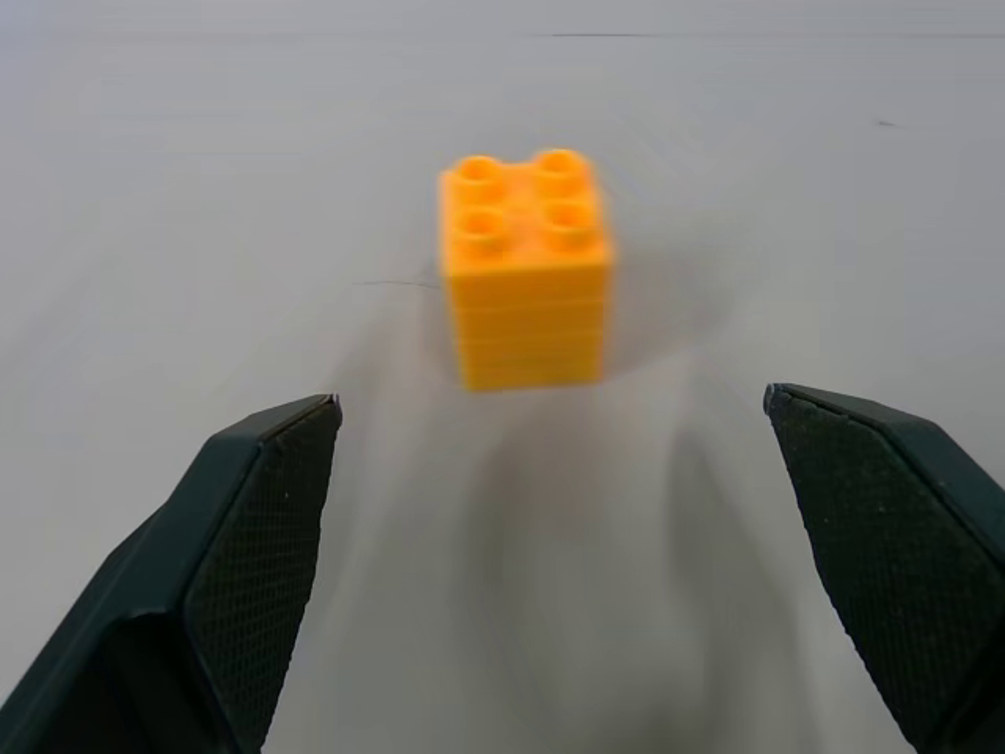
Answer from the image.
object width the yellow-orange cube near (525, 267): 3.0 cm.
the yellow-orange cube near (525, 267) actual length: 4.7 cm.
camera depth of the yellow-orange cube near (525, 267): 11.1 cm.
